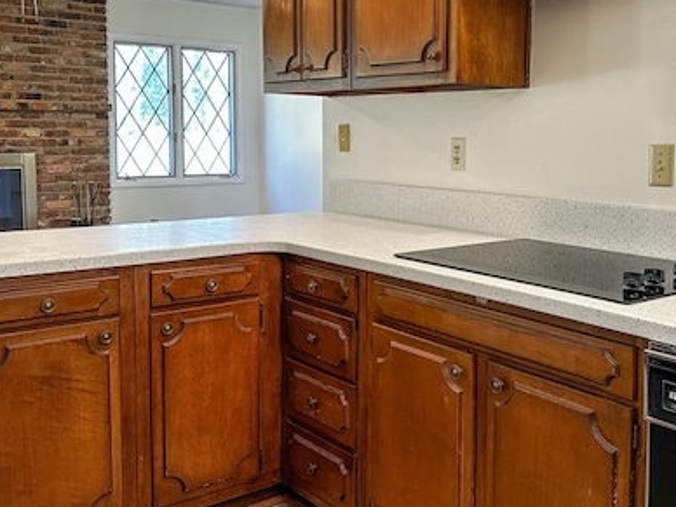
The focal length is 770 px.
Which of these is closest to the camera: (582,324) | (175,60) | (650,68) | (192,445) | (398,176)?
(582,324)

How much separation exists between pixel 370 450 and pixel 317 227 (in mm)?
866

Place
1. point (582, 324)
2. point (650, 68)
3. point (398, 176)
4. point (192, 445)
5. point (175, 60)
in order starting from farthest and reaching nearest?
point (175, 60)
point (398, 176)
point (192, 445)
point (650, 68)
point (582, 324)

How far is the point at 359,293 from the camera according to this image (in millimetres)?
2192

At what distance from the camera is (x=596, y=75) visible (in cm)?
219

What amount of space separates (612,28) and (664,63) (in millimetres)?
210

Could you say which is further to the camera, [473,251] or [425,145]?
[425,145]

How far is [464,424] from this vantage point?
187 cm

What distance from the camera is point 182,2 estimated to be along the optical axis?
718cm

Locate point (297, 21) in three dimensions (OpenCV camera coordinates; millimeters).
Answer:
(-155, -882, 2909)

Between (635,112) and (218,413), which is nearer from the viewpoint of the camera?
(635,112)

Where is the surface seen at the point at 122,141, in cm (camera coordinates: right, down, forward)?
(-191, -101, 710)

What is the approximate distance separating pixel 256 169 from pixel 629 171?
5.99 metres

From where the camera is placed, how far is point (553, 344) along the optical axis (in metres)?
1.61

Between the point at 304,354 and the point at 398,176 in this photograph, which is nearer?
the point at 304,354

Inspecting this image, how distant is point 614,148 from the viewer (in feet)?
7.09

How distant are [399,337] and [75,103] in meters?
5.30

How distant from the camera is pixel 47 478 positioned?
2249 mm

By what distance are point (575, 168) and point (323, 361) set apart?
0.97 m

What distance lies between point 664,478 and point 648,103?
1091 mm

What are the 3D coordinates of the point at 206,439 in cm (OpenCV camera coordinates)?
(-40, 57, 249)

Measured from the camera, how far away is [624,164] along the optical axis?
84.1 inches

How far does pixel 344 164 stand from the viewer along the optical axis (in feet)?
10.9
